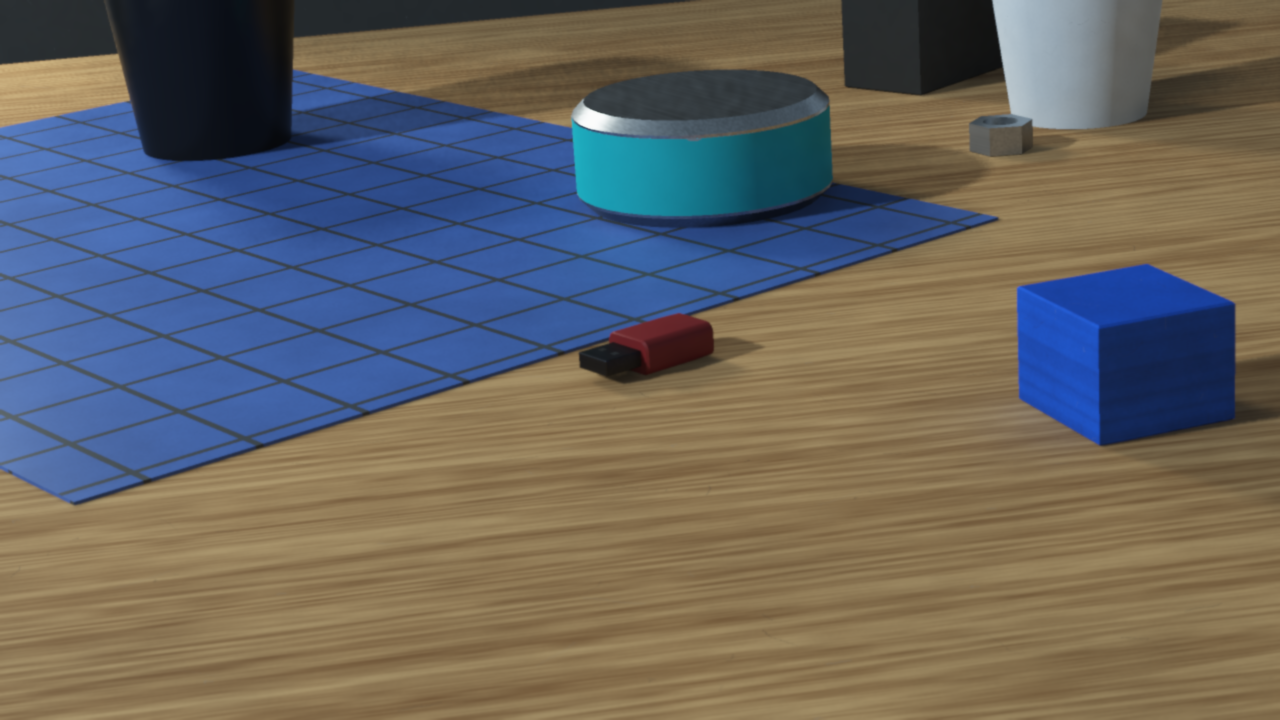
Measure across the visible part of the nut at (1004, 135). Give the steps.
Physical size ≈ 2.2 cm
Endpoints: (969, 135), (1032, 135)
Size in pixels = 1032 - 969 = 63 px
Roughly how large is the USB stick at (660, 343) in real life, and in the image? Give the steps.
Physical size ≈ 3.8 cm
Endpoints: (581, 367), (712, 328)
Size in pixels = √((712 - 581)² + (367 - 328)²) = 137 px
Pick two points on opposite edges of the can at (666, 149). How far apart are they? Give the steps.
Physical size ≈ 8.3 cm
Endpoints: (574, 155), (830, 141)
Size in pixels = √((830 - 574)² + (155 - 141)²) = 256 px
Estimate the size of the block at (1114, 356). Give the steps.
Physical size ≈ 5.5 cm
Endpoints: (1019, 373), (1234, 335)
Size in pixels = √((1234 - 1019)² + (373 - 335)²) = 218 px
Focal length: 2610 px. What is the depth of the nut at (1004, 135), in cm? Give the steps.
Depth = focal length × physical size / size in pixels = 2610 × 2.2 / 63 = 91.1 cm
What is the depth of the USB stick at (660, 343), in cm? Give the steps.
Depth = focal length × physical size / size in pixels = 2610 × 3.8 / 137 = 72.4 cm
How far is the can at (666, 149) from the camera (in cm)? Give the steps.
Depth = focal length × physical size / size in pixels = 2610 × 8.3 / 256 = 84.6 cm
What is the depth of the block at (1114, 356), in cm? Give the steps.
Depth = focal length × physical size / size in pixels = 2610 × 5.5 / 218 = 65.8 cm
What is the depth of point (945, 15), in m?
1.002
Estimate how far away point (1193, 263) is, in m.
0.761
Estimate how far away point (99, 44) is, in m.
1.307
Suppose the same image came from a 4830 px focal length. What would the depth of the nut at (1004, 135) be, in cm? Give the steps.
Depth = focal length × physical size / size in pixels = 4830 × 2.2 / 63 = 168.7 cm
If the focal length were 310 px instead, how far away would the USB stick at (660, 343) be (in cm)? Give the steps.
Depth = focal length × physical size / size in pixels = 310 × 3.8 / 137 = 8.6 cm
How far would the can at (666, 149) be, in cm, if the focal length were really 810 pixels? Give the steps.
Depth = focal length × physical size / size in pixels = 810 × 8.3 / 256 = 26.3 cm
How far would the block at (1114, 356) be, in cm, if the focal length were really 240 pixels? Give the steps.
Depth = focal length × physical size / size in pixels = 240 × 5.5 / 218 = 6.1 cm
